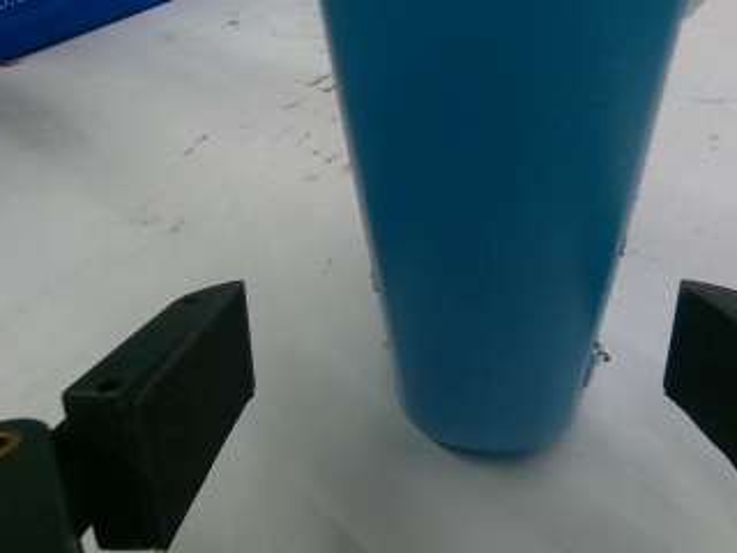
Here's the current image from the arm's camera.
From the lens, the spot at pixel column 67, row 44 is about 341 mm away.
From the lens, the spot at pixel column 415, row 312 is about 80 mm away.
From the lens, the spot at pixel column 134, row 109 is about 263 mm away.
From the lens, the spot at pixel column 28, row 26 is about 329 mm away.
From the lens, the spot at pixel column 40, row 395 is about 147 mm away.
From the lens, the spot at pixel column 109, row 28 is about 355 mm away.
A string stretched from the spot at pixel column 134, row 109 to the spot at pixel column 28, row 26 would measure 134 mm.
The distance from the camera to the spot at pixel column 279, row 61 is 280 mm.
